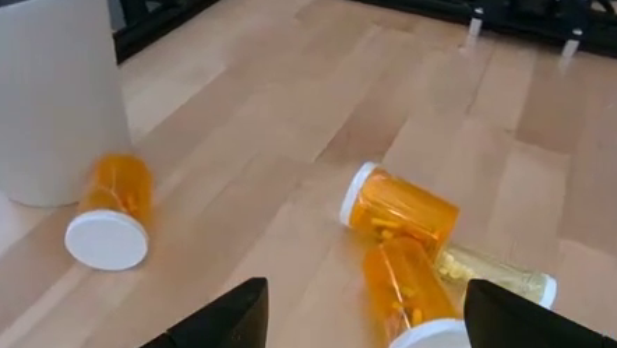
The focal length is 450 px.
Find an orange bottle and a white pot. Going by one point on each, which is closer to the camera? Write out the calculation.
Orange bottle: pixel (105, 239), depth ≈ 26.7 cm
White pot: pixel (6, 70), depth ≈ 23.5 cm
Compare the depths: 23.5 < 26.7
Closer: white pot
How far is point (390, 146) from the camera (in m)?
0.383
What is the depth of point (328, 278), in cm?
28.8
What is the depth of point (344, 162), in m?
0.366
